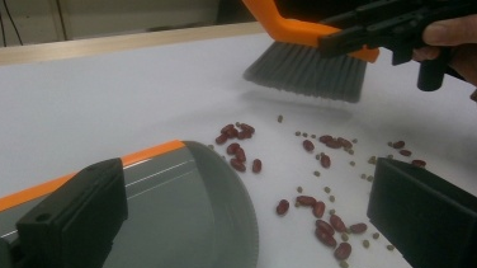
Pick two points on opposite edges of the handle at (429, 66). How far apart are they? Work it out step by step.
Real span ≈ 2.5 cm
Edges: (420, 63), (444, 71)
Span in pixels = √((444 − 420)² + (71 − 63)²) = 25 px
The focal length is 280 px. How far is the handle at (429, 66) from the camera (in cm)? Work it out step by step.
Depth = focal length × real span ÷ span in pixels = 280 × 2.5 ÷ 25 = 28.0 cm
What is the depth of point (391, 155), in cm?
28.8
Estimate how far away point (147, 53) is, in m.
0.375
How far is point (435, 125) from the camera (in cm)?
35.5
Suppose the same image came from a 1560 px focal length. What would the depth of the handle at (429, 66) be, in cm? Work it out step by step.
Depth = focal length × real span ÷ span in pixels = 1560 × 2.5 ÷ 25 = 156.0 cm
